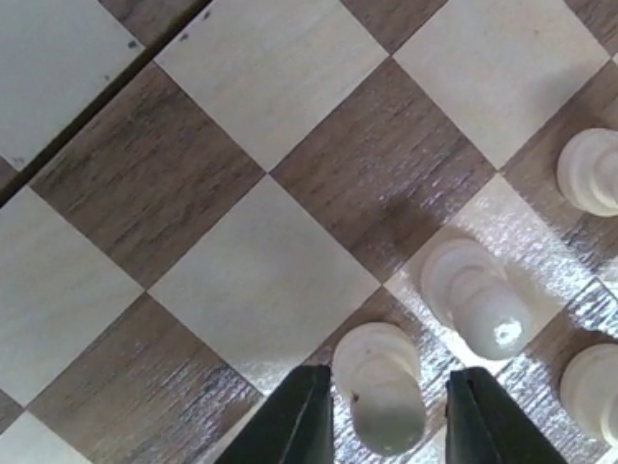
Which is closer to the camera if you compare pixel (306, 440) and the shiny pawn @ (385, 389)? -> pixel (306, 440)
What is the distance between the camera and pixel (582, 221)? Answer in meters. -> 0.120 meters
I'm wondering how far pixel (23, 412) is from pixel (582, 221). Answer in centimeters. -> 11.0 centimeters
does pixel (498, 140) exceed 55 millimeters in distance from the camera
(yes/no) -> yes
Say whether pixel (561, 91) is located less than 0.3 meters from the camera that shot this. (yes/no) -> yes
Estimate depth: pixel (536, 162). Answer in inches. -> 4.6 inches
